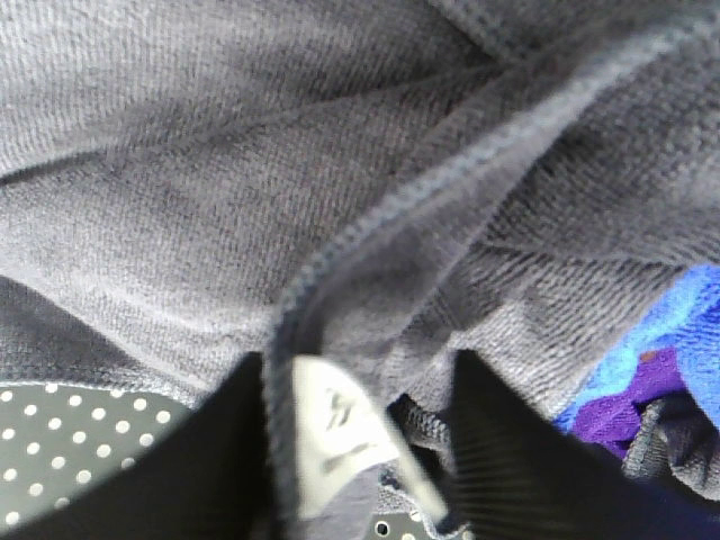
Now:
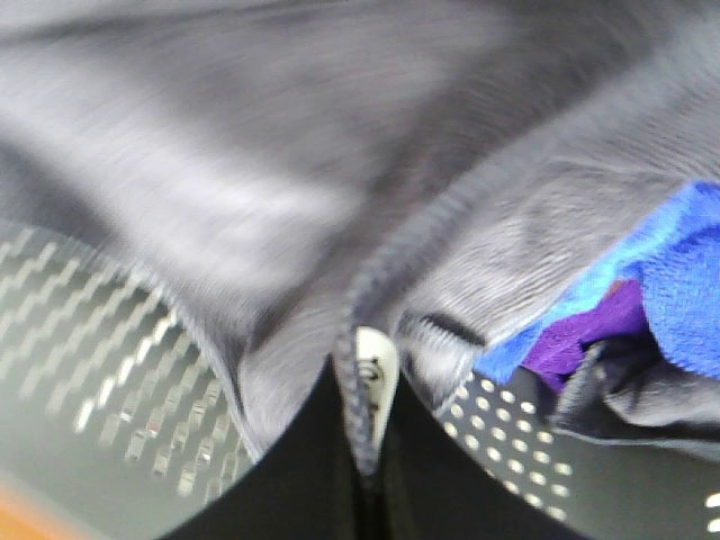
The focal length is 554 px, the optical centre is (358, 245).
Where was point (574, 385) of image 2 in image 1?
[636, 453]
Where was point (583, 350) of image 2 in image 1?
[639, 412]
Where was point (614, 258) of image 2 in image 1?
[632, 341]
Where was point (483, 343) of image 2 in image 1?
hidden
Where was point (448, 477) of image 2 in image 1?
on the gripper
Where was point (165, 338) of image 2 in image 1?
hidden
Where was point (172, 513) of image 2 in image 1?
out of view
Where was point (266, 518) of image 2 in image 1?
on the gripper
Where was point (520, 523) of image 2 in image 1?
on the gripper
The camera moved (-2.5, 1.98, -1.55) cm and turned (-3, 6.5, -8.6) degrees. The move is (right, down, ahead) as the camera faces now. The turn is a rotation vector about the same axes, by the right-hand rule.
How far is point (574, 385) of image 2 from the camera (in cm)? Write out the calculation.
In image 1: (636, 453)
Lens distortion: small
Without the rotation = (636, 453) rotated by (3, -6.5, 8.6) degrees = (528, 444)
Shift in y = 444 - 385 = 59 px
Pixels from centre = 444 - 245 = 199 px
Depth = (focal length * move down - pixels from centre * move ahead) / shift = (554 * 1.98 - 199 * (-1.55)) / 59 = (1096.92 - (-308.45)) / 59 = 1405.37 / 59 = 23.8 cm
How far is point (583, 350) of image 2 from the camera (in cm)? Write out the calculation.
In image 1: (639, 412)
Lens distortion: small
Without the rotation = (639, 412) rotated by (3, -6.5, 8.6) degrees = (537, 407)
Shift in y = 407 - 350 = 57 px
Pixels from centre = 407 - 245 = 162 px
Depth = (focal length * move down - pixels from centre * move ahead) / shift = (554 * 1.98 - 162 * (-1.55)) / 57 = (1096.92 - (-251.1)) / 57 = 1348.02 / 57 = 23.6 cm
